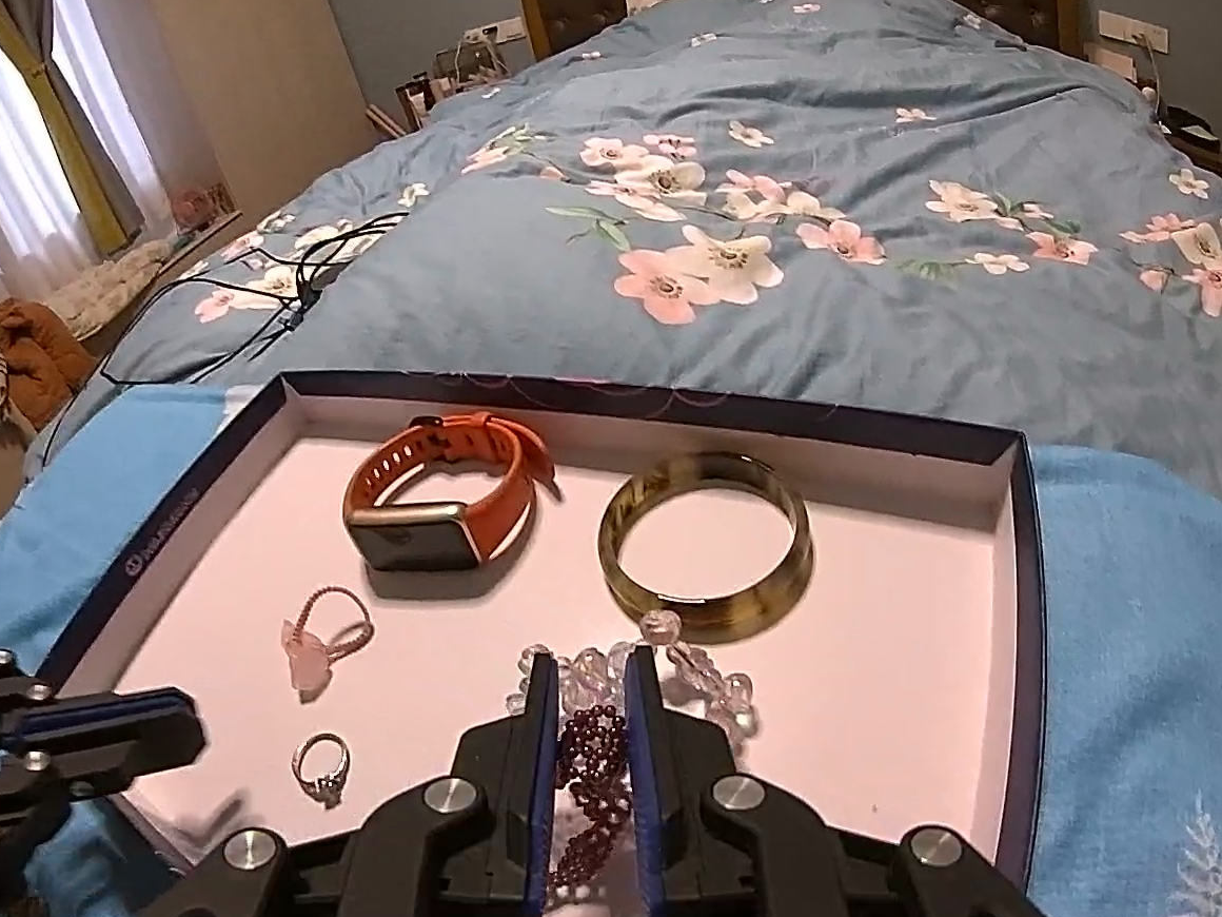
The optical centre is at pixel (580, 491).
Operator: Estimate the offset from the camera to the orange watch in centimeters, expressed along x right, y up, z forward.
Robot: -6.0, -0.6, 19.5
